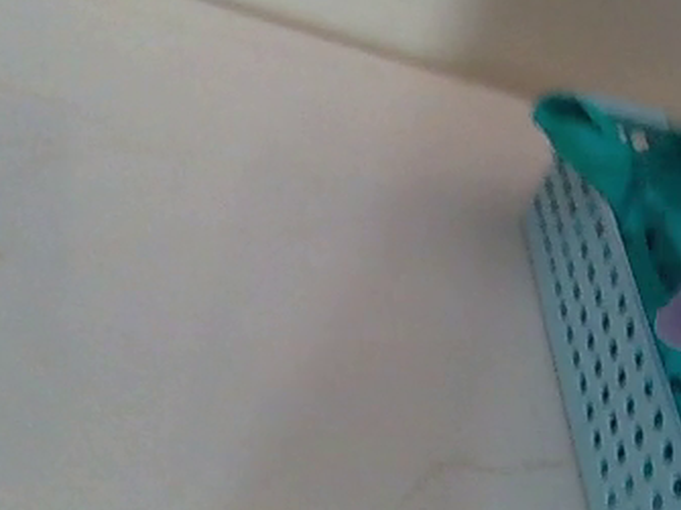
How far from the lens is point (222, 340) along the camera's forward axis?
0.36m

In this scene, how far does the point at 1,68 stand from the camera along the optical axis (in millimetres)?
426

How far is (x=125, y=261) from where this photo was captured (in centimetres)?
37.3

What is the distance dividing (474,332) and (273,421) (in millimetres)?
119

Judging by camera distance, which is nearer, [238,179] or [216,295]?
[216,295]

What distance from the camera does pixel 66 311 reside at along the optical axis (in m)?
0.35

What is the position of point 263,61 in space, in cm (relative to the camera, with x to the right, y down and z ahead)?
(-4.4, -11.3, 48.9)

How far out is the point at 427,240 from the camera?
1.431 ft

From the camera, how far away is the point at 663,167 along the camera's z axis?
0.38 metres

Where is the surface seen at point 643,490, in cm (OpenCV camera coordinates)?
(12.6, 9.8, 31.5)

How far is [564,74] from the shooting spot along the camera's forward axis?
54.9 centimetres

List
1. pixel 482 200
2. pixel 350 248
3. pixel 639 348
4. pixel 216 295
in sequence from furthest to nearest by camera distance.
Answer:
pixel 482 200
pixel 350 248
pixel 216 295
pixel 639 348

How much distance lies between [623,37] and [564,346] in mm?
244

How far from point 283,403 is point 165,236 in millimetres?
100

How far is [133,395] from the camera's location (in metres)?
0.33

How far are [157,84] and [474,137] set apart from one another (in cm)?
19.1

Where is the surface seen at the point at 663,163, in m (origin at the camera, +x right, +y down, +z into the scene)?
(0.158, -0.045, 0.379)

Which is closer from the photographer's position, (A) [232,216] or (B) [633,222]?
(B) [633,222]

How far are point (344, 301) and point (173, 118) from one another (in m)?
0.14

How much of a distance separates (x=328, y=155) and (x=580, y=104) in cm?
14.2

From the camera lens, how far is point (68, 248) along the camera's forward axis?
369 mm

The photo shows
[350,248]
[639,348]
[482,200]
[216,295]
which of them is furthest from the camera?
[482,200]

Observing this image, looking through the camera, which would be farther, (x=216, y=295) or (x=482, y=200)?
(x=482, y=200)
